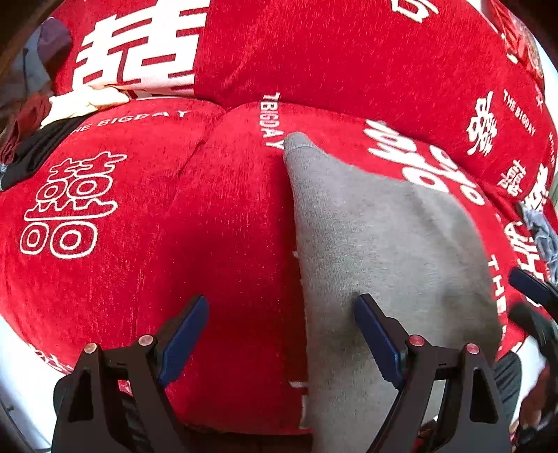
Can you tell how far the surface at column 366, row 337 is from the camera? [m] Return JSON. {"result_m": 0.096}
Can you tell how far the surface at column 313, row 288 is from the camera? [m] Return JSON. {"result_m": 0.137}
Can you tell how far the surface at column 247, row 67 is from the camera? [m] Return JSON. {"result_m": 0.315}
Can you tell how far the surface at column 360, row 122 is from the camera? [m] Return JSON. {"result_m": 0.396}
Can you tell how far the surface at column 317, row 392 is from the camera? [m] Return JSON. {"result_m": 0.110}
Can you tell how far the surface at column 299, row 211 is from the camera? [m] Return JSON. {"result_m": 0.167}
